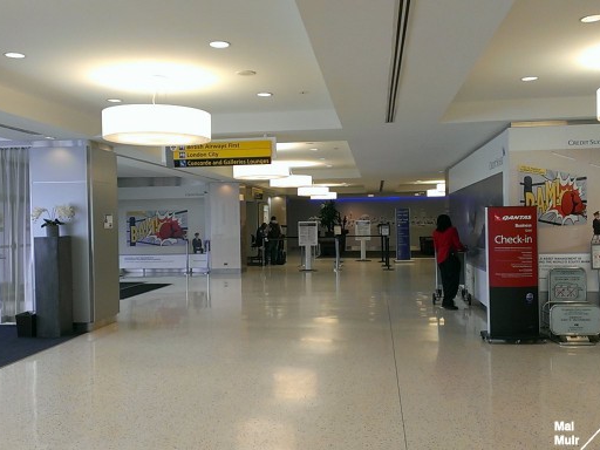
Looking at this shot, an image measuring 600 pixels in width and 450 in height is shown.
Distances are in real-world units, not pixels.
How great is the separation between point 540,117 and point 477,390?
4554 mm

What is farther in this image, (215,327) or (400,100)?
(215,327)

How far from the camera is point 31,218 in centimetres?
974

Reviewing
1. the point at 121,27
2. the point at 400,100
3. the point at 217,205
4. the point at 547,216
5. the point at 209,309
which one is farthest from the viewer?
the point at 217,205

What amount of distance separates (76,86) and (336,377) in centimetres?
494

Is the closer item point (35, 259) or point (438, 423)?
point (438, 423)

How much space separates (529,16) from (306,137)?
540cm

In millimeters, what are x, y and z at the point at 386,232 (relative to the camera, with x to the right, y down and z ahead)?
(3523, 312, 23290)

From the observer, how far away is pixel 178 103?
343 inches

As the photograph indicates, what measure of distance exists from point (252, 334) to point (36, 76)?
4655 millimetres

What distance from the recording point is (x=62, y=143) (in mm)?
9489

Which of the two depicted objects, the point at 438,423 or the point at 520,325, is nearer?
the point at 438,423

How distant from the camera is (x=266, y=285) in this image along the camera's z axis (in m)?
15.5

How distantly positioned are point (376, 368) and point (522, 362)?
179 centimetres

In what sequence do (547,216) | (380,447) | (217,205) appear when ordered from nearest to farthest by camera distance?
(380,447) < (547,216) < (217,205)

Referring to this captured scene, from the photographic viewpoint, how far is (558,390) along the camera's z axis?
18.7 feet

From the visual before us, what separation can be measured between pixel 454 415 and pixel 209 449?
7.04 feet

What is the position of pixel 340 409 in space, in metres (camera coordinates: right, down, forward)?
(0.37, 1.68, 5.17)

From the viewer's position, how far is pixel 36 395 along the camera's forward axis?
19.0 feet

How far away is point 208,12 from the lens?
4.83 metres

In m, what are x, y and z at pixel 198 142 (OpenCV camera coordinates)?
(-1.19, -0.97, 6.65)

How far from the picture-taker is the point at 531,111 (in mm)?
8408

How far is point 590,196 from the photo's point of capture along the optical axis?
8317mm
